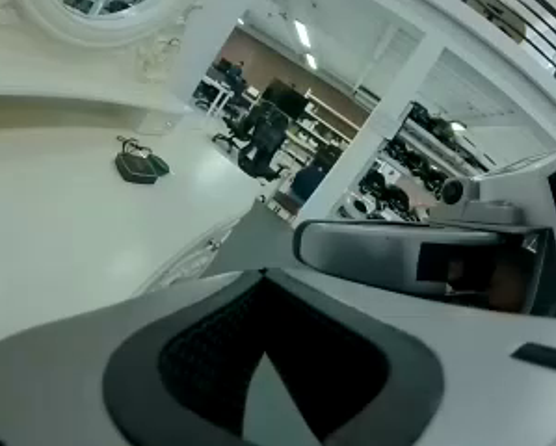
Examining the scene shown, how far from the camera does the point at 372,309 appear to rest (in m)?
0.087

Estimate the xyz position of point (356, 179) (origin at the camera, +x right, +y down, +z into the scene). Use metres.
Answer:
(0.783, -0.413, 2.763)

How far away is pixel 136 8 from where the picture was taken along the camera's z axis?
453 millimetres

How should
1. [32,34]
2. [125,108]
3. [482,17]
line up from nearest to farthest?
[32,34] < [125,108] < [482,17]

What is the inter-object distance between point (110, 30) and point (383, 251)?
600mm

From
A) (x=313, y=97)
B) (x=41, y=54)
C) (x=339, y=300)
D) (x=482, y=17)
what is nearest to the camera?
(x=339, y=300)

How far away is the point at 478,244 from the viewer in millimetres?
137

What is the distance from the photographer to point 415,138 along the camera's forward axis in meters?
2.614

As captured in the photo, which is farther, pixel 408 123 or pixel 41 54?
pixel 408 123

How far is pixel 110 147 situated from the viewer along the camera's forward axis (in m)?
0.480

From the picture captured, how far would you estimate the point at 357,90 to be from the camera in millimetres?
4249

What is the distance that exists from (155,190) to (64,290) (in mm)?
275

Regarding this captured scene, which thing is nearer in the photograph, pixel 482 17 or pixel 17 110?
pixel 17 110

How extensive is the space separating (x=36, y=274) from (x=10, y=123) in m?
0.282

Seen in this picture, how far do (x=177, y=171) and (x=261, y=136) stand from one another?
298.7cm

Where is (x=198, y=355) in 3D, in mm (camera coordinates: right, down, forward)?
(-22, 40, 81)

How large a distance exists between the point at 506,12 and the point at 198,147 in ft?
11.880

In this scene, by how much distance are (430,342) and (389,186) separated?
9.970ft

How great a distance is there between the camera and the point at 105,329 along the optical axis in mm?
71

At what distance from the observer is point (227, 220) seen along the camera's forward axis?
58.1 centimetres

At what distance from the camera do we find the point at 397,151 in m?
2.679

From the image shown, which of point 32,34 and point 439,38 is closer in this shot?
point 32,34

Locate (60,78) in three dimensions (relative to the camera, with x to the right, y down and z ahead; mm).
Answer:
(-362, -216, 343)
